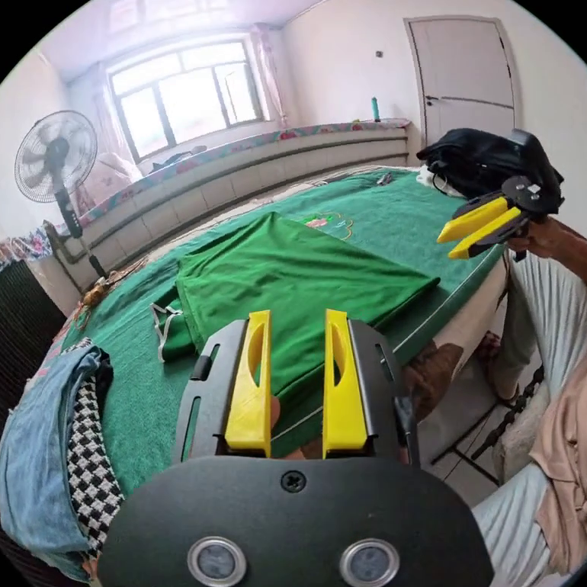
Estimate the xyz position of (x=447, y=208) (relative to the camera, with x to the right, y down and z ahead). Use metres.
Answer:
(0.496, -0.292, 0.570)

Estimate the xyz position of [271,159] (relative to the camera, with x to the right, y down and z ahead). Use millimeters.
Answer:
(-182, -1062, 1534)

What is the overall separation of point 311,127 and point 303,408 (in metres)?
2.017

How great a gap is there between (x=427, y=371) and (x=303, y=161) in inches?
74.46

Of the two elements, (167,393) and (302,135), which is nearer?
(167,393)

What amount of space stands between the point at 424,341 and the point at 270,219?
59.1cm

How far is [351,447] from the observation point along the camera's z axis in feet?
0.185

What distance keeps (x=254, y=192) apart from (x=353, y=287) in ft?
5.063

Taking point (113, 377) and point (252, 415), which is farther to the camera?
point (113, 377)

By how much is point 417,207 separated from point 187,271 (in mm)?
717

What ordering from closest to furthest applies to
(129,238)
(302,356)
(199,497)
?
1. (199,497)
2. (302,356)
3. (129,238)

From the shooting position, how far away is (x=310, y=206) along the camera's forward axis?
763 mm

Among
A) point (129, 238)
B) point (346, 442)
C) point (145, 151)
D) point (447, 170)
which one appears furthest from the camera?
point (145, 151)

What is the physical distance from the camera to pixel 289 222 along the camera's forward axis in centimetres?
65.5

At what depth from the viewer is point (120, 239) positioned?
1.246 metres

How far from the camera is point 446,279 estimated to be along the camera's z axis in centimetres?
33.6

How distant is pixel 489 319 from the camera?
299 mm

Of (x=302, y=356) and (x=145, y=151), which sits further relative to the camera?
(x=145, y=151)

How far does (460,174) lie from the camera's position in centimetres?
58.1

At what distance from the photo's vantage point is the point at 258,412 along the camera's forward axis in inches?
2.64

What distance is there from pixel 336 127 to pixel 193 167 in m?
1.287

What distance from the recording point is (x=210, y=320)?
35.5cm

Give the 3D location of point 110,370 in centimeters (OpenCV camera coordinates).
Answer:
(-39.9, 15.4, 34.6)
